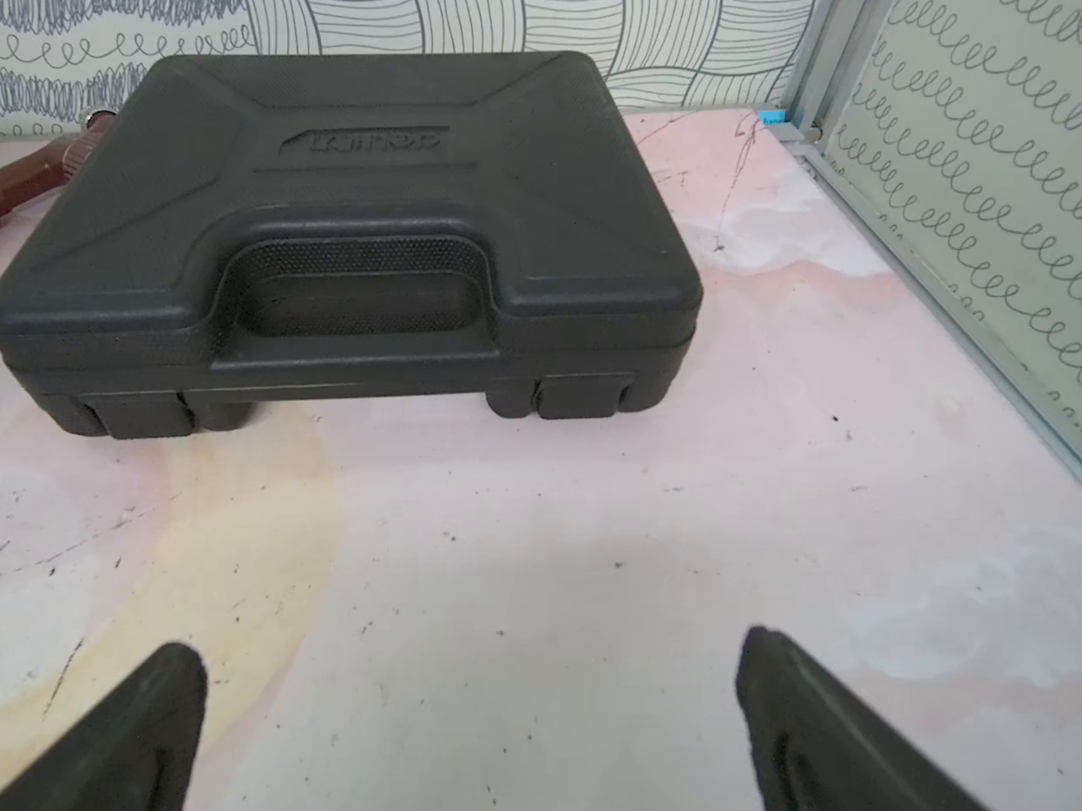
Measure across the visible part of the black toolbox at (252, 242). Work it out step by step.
Physical span ≈ 22.4 cm
Edge pixels: (18, 253), (674, 223)
Apparent span = √((674 - 18)² + (253 - 223)²) = 657 px
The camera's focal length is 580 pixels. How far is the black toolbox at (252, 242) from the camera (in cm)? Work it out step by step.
Depth = focal length · physical span / apparent span = 580 · 22.4 / 657 = 19.8 cm
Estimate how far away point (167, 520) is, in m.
0.200
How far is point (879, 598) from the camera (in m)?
0.186
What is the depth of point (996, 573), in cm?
19.1
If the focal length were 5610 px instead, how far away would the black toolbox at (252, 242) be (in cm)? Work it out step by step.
Depth = focal length · physical span / apparent span = 5610 · 22.4 / 657 = 191.3 cm
